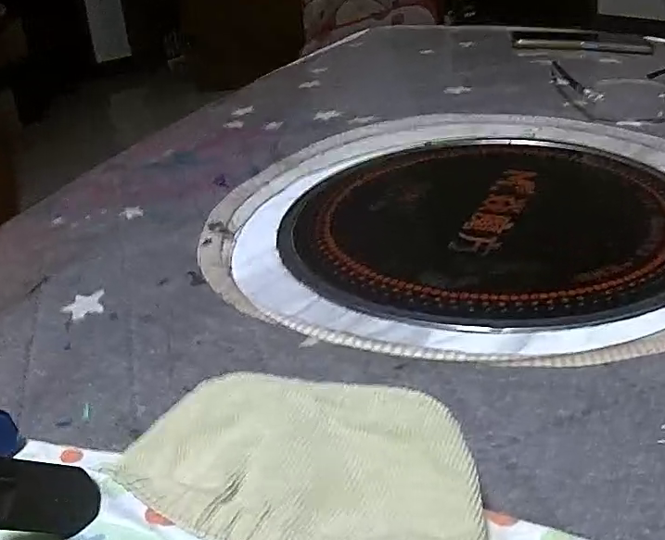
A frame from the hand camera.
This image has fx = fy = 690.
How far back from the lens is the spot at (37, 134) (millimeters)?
3771 millimeters

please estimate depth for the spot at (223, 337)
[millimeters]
281 millimeters

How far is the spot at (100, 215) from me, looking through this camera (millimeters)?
441 millimeters

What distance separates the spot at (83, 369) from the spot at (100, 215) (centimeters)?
18.8 centimeters

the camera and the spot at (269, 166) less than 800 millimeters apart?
yep

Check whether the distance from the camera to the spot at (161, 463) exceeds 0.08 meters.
yep

